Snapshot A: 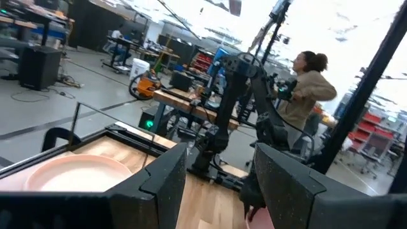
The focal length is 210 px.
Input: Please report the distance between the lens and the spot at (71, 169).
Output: 17.7 in
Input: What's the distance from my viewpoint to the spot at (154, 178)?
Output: 2.6 in
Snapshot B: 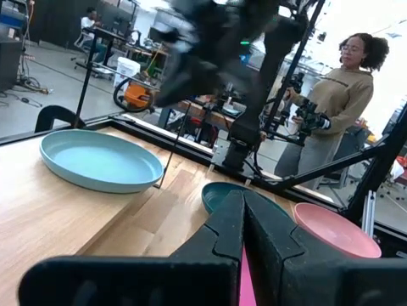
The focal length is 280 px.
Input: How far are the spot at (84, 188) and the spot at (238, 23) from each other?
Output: 12.1 in
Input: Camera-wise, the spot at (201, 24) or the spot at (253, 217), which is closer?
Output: the spot at (253, 217)
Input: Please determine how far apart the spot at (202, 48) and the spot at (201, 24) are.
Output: 1.2 in
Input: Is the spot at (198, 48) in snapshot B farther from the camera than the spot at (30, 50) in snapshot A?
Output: nope
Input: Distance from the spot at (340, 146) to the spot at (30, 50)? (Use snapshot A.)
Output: 155.0 in
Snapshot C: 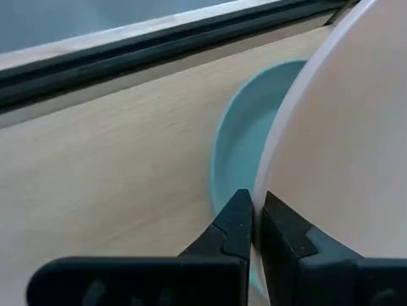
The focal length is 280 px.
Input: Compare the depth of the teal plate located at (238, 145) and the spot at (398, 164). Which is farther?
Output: the teal plate located at (238, 145)
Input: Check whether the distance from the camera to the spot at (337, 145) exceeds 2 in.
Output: yep
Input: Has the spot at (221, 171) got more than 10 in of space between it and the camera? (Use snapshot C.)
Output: nope
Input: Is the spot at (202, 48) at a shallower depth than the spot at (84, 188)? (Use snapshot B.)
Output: yep
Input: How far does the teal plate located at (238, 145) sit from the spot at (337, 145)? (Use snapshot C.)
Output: 3.4 in
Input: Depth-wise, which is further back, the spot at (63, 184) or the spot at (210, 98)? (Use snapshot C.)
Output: the spot at (210, 98)
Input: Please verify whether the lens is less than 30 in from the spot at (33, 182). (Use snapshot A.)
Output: yep
